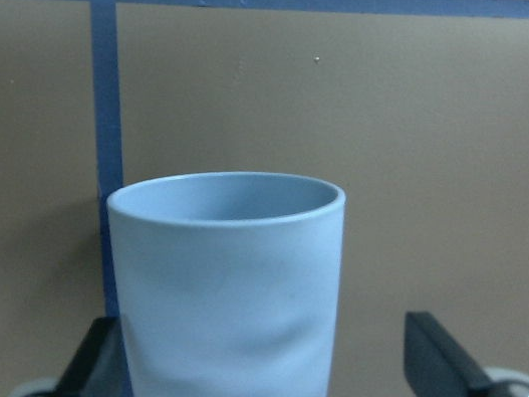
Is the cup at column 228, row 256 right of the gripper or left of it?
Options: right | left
left
